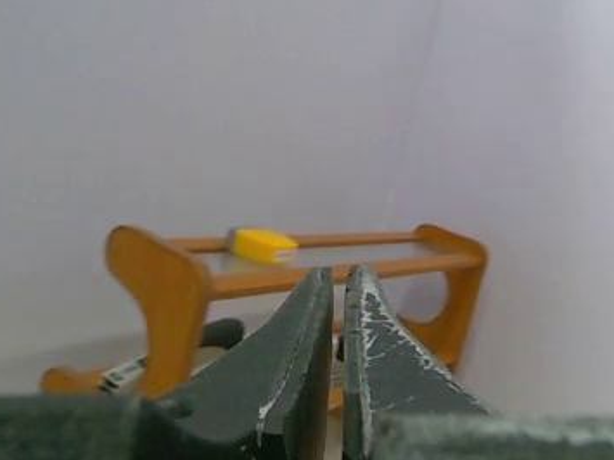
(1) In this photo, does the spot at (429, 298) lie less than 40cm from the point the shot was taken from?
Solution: No
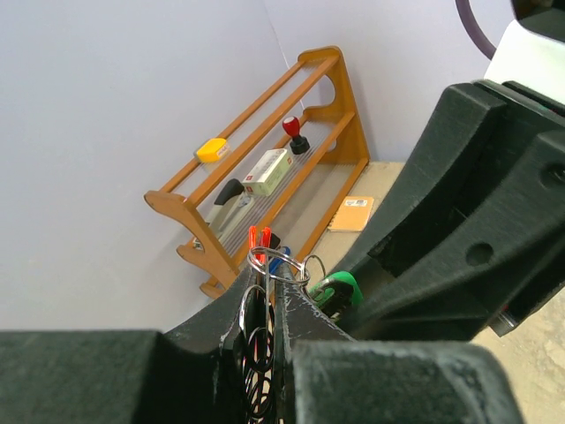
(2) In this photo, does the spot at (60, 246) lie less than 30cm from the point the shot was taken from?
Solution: No
